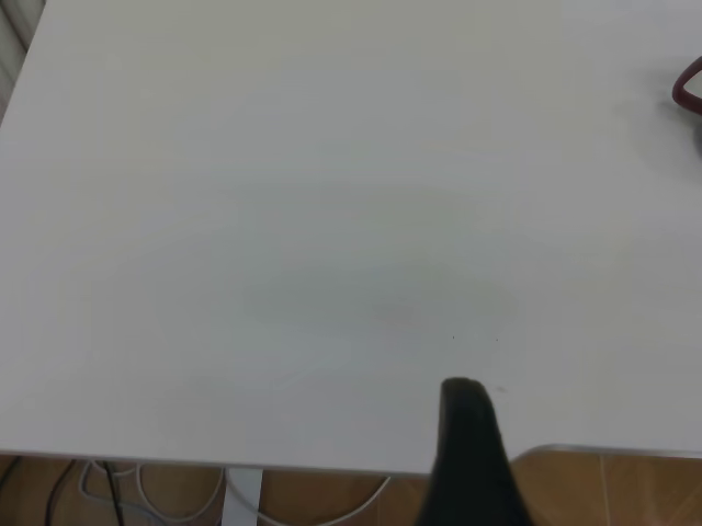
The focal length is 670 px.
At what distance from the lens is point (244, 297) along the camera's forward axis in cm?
50.5

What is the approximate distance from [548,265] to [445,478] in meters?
0.444

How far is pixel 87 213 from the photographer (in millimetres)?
537

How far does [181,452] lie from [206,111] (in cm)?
28.9

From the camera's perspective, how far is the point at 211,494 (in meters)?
1.282

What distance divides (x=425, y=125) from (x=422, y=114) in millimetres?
11

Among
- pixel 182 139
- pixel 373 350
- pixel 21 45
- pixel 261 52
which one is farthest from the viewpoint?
pixel 21 45

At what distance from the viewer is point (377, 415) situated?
46.6 cm

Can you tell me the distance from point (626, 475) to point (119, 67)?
43.00 inches

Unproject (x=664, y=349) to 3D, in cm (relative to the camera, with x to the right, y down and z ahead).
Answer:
(22.0, 5.6, 48.7)

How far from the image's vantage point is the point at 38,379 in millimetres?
478

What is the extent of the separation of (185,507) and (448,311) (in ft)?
3.149

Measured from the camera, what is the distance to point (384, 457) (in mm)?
454

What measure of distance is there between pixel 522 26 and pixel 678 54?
0.140 metres

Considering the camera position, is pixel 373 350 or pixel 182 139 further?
pixel 182 139

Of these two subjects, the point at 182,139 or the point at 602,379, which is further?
the point at 182,139

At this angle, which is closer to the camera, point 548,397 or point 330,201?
point 548,397

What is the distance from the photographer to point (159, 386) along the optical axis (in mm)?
475

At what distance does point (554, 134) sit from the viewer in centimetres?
56.9

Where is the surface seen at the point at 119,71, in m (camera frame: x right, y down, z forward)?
(-0.211, -0.177, 0.599)

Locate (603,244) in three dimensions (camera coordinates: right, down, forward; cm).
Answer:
(19.0, -2.0, 52.4)

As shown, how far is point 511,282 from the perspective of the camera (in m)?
0.510

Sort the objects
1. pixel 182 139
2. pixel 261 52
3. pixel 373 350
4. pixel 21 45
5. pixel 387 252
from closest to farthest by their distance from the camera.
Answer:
1. pixel 373 350
2. pixel 387 252
3. pixel 182 139
4. pixel 261 52
5. pixel 21 45
